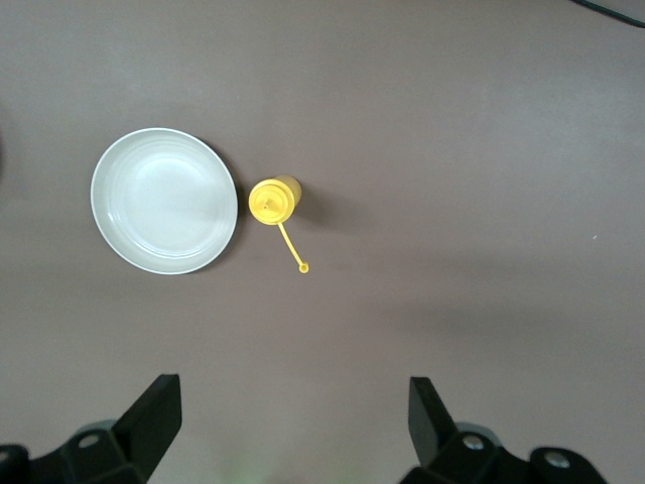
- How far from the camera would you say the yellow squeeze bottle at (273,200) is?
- 15.7 inches
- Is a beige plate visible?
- Yes
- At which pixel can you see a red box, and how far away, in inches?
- Red box not visible
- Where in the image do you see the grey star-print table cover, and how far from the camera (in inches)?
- Not in this picture
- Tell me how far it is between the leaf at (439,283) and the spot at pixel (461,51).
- Can't see any leaf
